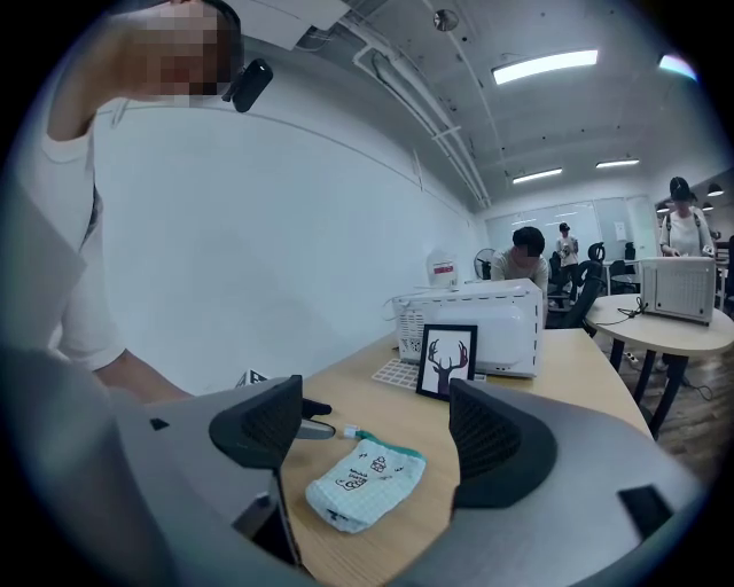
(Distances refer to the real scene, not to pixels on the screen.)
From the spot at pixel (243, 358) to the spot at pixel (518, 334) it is 95 centimeters.
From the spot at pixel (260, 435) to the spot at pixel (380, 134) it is 222 centimeters.
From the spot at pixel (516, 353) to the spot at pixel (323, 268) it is 90 centimeters.
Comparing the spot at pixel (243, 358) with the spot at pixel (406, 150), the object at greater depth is the spot at pixel (406, 150).
